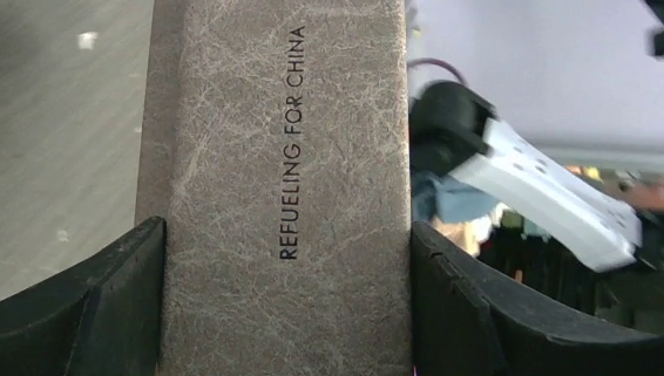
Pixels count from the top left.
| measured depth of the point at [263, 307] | 12.8 centimeters |
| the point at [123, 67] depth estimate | 28.7 centimeters |
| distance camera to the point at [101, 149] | 27.8 centimeters |
